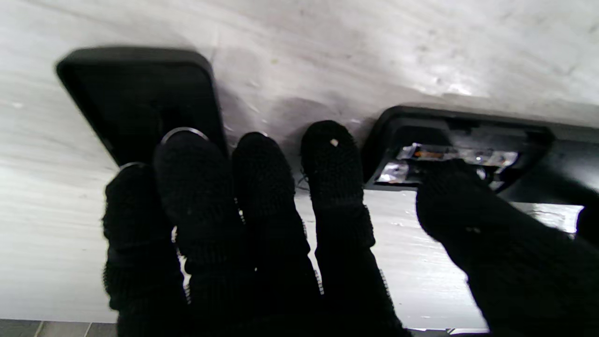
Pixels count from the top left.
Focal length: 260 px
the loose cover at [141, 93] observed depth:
6 cm
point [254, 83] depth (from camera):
7 cm
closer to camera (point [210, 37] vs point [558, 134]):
point [210, 37]
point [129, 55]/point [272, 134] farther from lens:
point [272, 134]
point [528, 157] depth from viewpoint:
9 cm
